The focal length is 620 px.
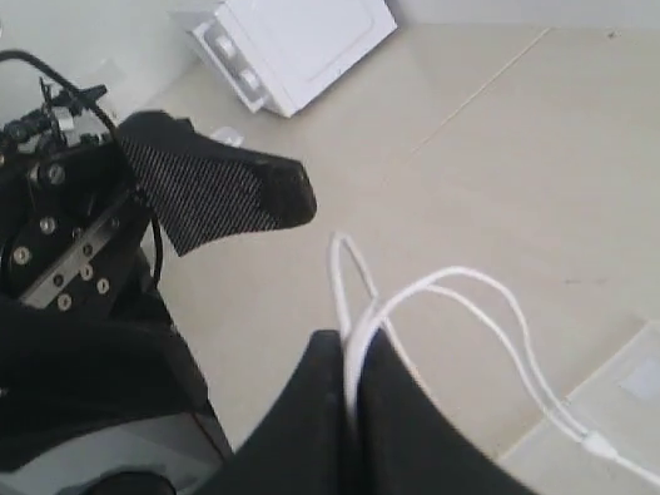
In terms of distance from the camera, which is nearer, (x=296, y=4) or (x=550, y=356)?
(x=550, y=356)

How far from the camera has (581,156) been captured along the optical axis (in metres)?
0.701

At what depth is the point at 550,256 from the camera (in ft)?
2.047

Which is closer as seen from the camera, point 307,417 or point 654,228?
point 307,417

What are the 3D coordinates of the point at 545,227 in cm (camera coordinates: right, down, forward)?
(22.9, -2.2, 65.4)

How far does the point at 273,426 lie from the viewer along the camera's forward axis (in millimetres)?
85

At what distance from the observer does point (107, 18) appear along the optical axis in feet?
6.471

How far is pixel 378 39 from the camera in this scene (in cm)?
126.2

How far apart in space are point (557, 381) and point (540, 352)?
0.112ft

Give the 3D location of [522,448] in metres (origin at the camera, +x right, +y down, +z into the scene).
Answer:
(0.152, 0.157, 0.500)

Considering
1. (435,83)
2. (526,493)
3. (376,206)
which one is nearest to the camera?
(526,493)

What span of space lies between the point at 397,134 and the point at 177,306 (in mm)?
436

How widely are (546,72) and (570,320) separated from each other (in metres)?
0.445

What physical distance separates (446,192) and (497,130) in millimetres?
121

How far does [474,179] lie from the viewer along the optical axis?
778 millimetres

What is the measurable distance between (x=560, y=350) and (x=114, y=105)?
1.888 metres

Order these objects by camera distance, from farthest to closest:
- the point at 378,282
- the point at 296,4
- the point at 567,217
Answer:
the point at 296,4 → the point at 378,282 → the point at 567,217

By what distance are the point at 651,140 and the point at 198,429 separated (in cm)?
96.3

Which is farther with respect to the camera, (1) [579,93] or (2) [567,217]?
(1) [579,93]

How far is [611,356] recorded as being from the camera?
1.682 feet

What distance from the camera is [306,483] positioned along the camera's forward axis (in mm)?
71

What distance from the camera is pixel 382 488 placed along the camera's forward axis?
2.78 inches

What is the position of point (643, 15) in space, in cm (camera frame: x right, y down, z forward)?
(40.6, -30.1, 78.3)
